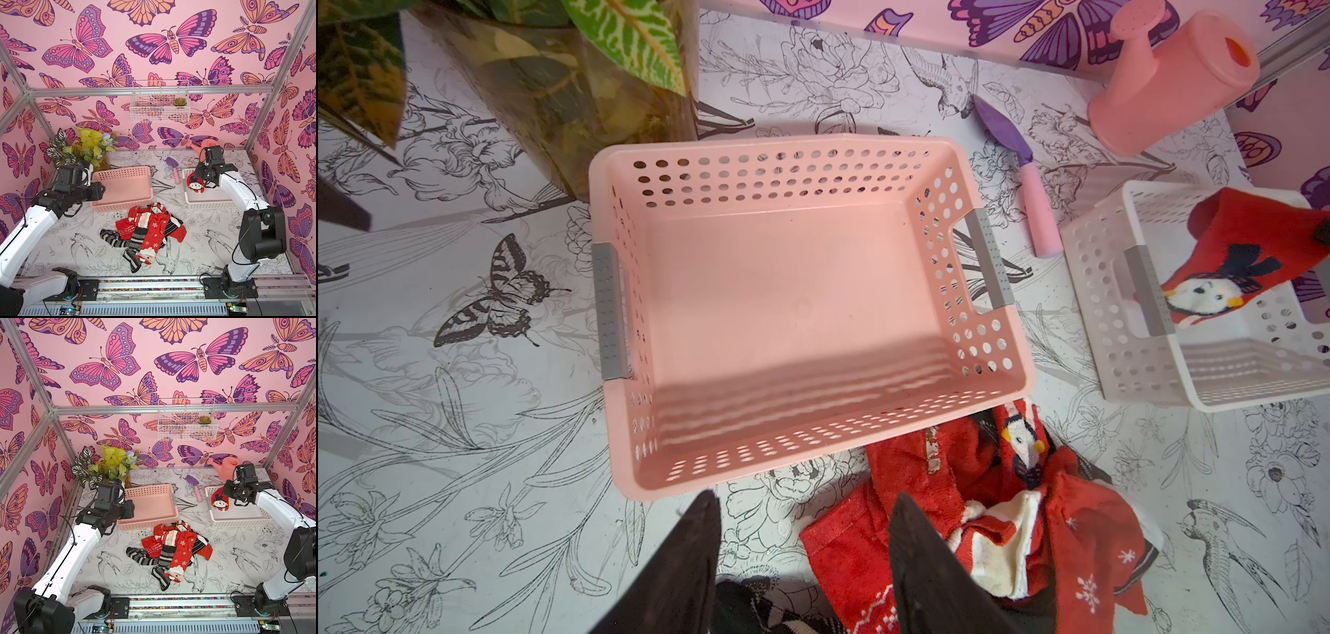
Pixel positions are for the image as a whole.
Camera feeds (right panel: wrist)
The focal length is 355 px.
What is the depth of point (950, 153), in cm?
30.8
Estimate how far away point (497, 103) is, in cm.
20.5
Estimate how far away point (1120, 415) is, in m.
0.38
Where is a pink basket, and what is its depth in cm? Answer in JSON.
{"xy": [783, 301], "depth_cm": 31.9}
